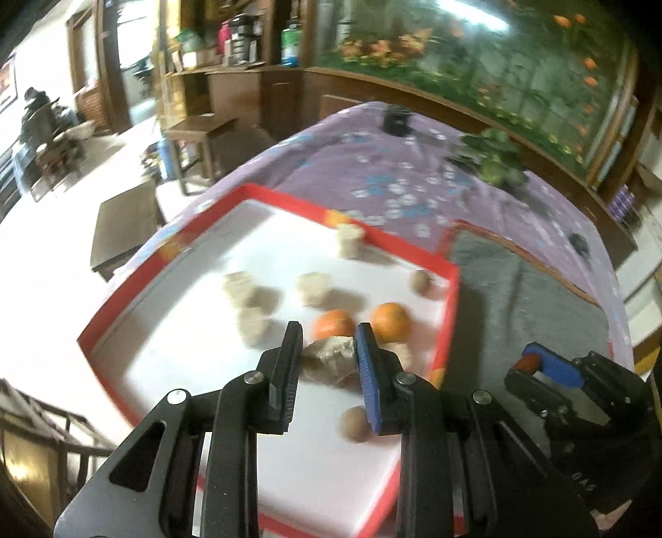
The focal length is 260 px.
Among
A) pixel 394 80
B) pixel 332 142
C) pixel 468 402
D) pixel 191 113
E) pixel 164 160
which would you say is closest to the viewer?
pixel 468 402

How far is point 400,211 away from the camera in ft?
1.082

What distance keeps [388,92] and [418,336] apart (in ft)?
4.389

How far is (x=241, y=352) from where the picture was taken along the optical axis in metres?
0.181

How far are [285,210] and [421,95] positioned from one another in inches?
47.52

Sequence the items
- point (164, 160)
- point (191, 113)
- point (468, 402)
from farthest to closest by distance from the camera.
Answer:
point (191, 113)
point (164, 160)
point (468, 402)

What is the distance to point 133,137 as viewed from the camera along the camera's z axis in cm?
203.5

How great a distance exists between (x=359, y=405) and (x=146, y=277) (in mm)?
217

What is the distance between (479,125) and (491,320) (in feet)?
4.150

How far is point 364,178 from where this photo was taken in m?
0.368

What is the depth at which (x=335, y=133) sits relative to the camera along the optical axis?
451 millimetres

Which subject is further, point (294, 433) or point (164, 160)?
point (164, 160)

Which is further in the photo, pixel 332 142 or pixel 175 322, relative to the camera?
pixel 332 142

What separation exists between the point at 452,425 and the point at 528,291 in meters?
0.309

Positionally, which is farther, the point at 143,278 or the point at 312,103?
the point at 312,103

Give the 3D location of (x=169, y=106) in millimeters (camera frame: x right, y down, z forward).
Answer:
(-1241, -1286, 1406)

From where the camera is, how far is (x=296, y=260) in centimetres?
24.9

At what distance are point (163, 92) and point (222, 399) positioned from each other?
223.1 cm

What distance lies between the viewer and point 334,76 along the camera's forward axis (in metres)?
1.102

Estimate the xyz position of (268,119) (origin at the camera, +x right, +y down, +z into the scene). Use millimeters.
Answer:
(-361, -912, 1324)

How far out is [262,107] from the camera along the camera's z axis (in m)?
1.243

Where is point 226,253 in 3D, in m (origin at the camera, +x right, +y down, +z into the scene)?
(-0.102, -0.017, 0.244)

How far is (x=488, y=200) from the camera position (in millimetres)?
388
